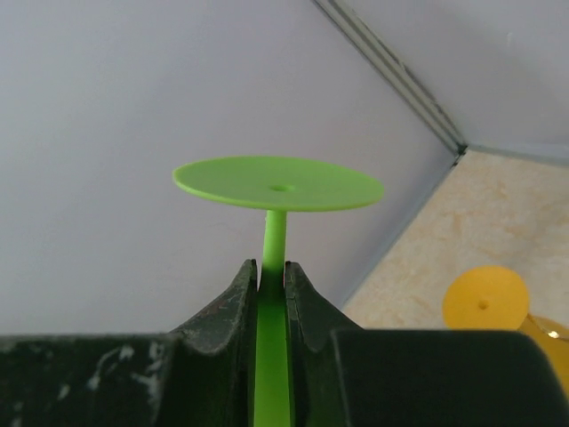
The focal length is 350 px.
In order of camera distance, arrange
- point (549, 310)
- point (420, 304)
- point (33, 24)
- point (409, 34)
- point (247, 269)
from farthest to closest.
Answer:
point (420, 304), point (409, 34), point (33, 24), point (549, 310), point (247, 269)

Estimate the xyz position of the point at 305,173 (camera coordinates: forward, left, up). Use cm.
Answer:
(14.4, -0.9, 1.8)

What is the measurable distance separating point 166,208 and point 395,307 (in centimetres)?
48.4

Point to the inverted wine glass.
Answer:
(277,184)

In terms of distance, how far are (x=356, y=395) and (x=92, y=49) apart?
2.188 feet

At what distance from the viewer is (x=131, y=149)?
613 mm

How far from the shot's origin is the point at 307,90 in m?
0.677

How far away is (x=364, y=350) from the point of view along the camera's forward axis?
0.116ft

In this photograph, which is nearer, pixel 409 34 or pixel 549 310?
pixel 549 310

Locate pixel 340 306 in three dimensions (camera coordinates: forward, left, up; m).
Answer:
(0.815, -0.130, -0.210)

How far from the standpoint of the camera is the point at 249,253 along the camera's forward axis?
749 mm

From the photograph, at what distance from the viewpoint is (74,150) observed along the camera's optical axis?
586 millimetres

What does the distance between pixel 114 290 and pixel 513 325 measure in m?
0.665

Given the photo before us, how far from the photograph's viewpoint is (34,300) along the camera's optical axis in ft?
2.113

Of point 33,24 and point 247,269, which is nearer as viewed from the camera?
point 247,269

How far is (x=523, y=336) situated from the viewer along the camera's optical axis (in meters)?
0.035

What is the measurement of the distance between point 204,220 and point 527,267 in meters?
0.563

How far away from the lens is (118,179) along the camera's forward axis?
0.622 metres
